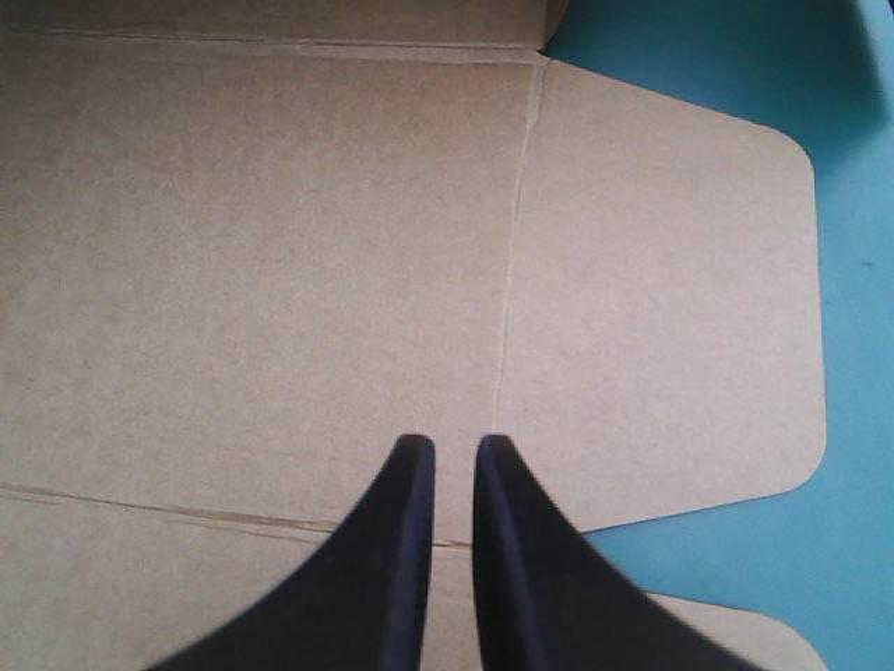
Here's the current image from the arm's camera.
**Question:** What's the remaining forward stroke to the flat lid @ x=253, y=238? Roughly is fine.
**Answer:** 14 cm.

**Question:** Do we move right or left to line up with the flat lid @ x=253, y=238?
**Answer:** Left.

